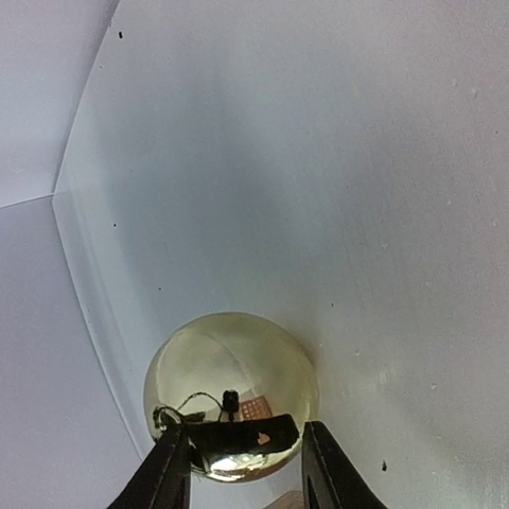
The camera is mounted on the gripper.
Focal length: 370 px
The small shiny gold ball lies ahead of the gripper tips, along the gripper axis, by 1.2 cm.
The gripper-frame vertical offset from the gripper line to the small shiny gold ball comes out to 1.4 cm up.
